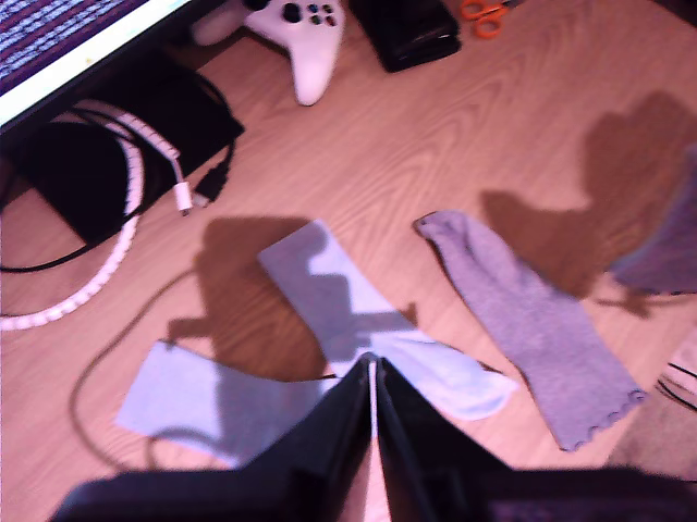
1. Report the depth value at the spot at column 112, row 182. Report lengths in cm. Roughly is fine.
45
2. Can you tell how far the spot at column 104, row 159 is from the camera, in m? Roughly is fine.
0.45
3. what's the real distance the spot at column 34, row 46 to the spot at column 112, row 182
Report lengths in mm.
150
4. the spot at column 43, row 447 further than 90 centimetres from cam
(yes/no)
No.
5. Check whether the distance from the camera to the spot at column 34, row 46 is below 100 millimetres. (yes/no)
No.
